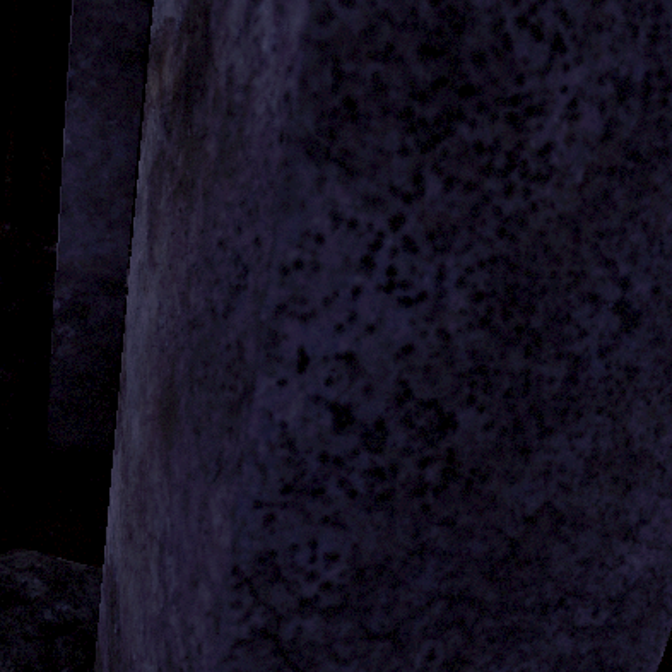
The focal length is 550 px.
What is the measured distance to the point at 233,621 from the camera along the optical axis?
0.41 m

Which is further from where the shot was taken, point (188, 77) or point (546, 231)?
point (188, 77)

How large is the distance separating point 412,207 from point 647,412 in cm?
36

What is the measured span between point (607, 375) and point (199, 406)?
1.23 feet

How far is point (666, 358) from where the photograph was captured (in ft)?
1.86

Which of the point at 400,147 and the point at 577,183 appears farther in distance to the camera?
the point at 577,183

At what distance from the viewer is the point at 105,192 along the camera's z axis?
474 centimetres

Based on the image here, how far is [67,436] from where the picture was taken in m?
5.21

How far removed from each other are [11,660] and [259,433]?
313 cm

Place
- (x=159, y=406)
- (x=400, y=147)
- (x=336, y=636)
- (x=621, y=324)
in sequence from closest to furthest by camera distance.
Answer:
(x=400, y=147), (x=336, y=636), (x=621, y=324), (x=159, y=406)

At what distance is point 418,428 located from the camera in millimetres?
440

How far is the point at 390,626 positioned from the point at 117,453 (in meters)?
0.59

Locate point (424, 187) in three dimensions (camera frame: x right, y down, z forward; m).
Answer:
(0.06, -0.10, 0.38)

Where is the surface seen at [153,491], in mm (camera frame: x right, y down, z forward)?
(-217, 183, 636)

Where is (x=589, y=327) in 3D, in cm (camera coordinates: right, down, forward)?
(22, -1, 50)

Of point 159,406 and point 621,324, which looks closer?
point 621,324

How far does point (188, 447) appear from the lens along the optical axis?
502 millimetres

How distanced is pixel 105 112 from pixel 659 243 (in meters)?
5.02

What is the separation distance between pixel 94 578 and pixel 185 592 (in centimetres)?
336

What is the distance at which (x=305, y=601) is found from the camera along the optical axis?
0.44 m

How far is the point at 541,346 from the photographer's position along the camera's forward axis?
479 millimetres

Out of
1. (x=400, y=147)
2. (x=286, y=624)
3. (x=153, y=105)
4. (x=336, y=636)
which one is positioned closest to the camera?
(x=400, y=147)

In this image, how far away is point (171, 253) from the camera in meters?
0.60
